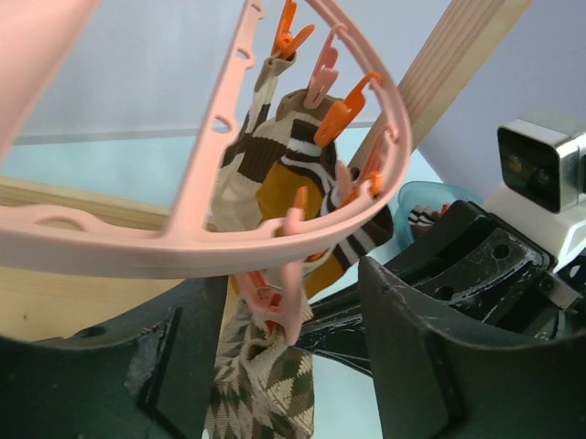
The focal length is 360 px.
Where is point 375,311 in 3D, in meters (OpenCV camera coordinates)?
(0.026, 0.029, 0.116)

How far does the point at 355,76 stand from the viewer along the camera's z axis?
2.636 feet

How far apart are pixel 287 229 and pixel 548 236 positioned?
14.4cm

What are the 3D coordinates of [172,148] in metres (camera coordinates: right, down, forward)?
(-0.233, -0.139, 0.671)

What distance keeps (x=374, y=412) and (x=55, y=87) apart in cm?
67.4

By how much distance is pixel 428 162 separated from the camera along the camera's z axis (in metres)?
0.934

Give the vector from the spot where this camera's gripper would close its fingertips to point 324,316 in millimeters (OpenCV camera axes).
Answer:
(18, 35, 49)

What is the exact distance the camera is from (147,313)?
8.9cm

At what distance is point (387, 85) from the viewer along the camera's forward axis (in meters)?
0.248

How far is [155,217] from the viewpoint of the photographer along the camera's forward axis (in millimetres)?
528

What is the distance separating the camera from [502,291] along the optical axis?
0.586ft

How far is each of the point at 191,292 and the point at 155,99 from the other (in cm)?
62.0

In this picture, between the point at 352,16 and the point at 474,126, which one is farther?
the point at 474,126

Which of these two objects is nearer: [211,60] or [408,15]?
[211,60]

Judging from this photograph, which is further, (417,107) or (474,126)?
(474,126)

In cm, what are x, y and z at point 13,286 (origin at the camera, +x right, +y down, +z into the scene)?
(-35.0, 8.0, 43.9)

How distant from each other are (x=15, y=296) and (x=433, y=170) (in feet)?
2.883

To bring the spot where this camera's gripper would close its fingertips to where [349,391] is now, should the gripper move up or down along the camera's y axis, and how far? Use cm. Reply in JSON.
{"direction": "down", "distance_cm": 22.5}

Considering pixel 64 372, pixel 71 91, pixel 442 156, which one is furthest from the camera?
pixel 442 156

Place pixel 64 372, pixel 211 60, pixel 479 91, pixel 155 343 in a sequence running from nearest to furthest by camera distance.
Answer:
pixel 64 372 < pixel 155 343 < pixel 211 60 < pixel 479 91

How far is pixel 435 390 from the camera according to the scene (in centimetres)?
6.7

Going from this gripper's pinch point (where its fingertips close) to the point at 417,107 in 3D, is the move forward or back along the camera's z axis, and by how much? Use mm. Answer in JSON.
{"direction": "forward", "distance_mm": 97}

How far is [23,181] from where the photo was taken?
474 mm

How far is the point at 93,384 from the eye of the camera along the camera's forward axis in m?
0.053

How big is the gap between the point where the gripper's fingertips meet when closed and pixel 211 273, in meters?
0.036

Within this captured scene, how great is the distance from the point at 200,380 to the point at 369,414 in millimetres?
469

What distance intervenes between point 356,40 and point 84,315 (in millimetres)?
442
